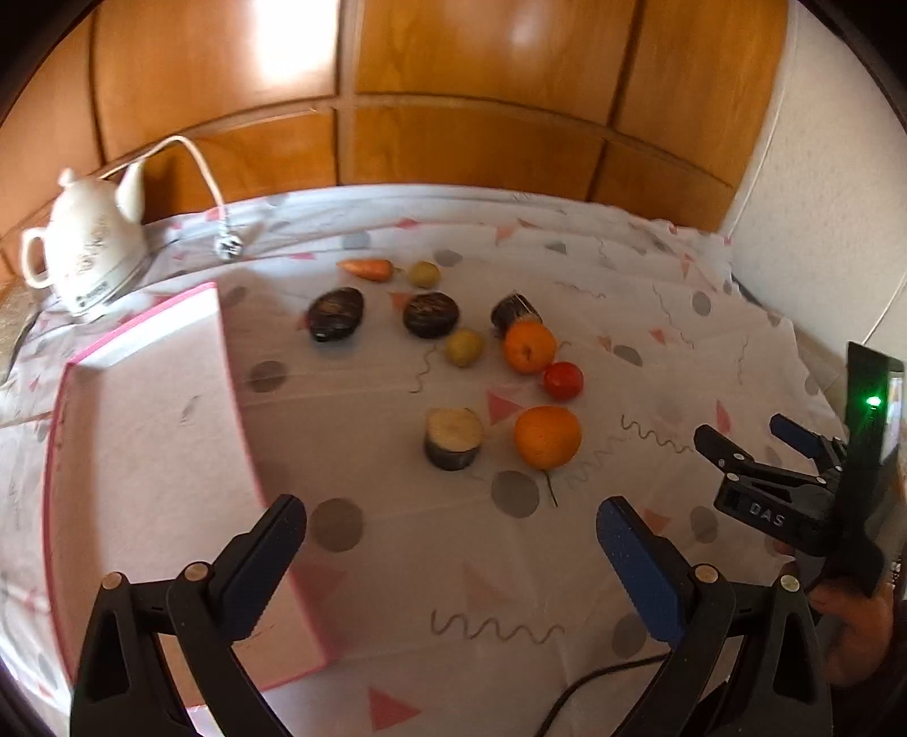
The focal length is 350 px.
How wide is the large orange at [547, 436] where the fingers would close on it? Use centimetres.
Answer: 4.1
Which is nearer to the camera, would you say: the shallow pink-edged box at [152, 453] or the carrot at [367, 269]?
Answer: shallow pink-edged box
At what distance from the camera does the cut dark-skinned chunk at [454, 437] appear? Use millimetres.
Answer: 192
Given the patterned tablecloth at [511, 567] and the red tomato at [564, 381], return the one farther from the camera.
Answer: red tomato
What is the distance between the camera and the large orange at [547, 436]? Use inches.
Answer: 7.6
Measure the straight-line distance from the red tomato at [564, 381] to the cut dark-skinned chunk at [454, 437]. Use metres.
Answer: 0.097
